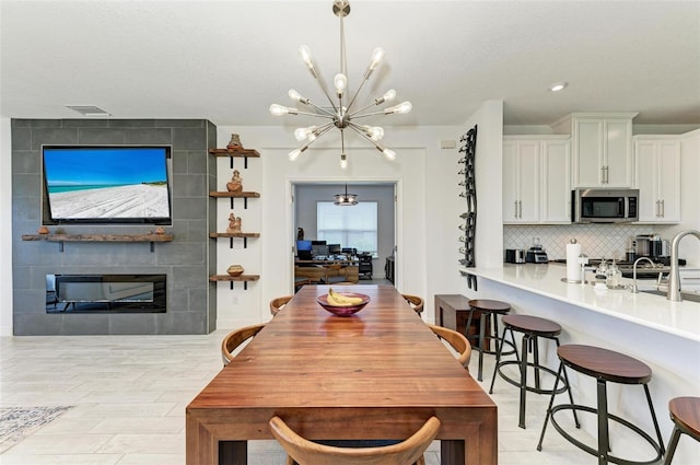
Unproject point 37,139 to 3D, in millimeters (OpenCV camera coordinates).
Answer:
(-3831, -1141, 3793)

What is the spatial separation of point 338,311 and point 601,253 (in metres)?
3.98

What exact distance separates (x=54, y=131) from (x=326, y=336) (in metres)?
4.57

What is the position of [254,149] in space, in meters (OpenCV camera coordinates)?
(-1.28, -1.11, 4.13)

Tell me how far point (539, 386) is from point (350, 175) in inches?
120

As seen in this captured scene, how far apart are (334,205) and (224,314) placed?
566 cm

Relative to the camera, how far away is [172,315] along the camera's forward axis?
3840mm

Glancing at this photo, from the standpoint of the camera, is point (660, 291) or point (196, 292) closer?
point (660, 291)

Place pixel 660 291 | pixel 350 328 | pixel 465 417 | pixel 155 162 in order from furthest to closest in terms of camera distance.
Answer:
pixel 155 162 → pixel 660 291 → pixel 350 328 → pixel 465 417

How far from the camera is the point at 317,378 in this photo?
1031 millimetres

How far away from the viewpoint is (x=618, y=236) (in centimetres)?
398

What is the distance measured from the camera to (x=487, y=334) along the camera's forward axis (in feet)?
10.3

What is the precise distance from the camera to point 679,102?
10.9 feet

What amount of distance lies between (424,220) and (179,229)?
3181mm

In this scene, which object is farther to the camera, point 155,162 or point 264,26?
point 155,162

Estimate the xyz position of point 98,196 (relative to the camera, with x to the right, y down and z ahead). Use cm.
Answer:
(-313, -45, 385)

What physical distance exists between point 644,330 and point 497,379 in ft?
4.36

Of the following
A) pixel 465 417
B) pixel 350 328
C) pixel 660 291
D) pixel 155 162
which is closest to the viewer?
pixel 465 417

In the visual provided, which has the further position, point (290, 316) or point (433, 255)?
point (433, 255)

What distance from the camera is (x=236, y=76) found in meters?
2.78

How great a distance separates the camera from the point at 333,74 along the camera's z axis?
2.74 metres

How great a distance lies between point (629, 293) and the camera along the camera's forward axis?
194 centimetres

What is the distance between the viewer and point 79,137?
3.81 m
